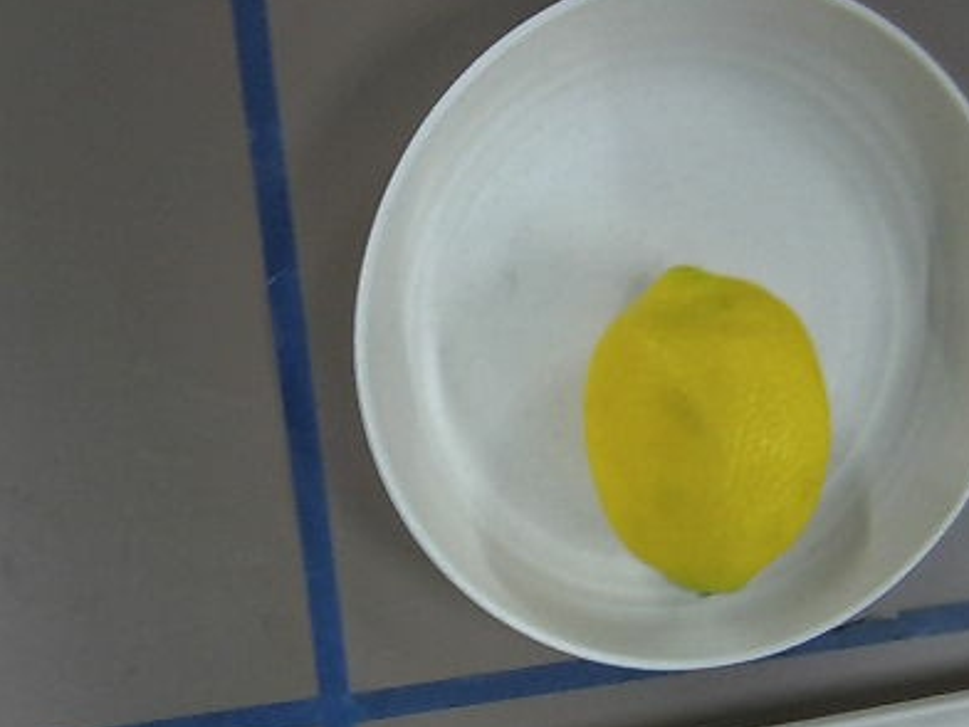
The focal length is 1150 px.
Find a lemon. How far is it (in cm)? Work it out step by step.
Position in the image: (710, 431)
Opposite edges: (609, 327), (806, 525)
Size in the image = √((806 - 609)² + (525 - 327)²) = 279 px
Physical size ≈ 7.4 cm
Depth = focal length × physical size / size in the image = 1150 × 7.4 / 279 = 30.5 cm
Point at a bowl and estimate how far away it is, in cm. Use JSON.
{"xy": [732, 122], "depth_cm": 34.0}
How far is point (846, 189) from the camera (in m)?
0.346
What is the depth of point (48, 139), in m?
0.327
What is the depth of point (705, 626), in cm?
35.4
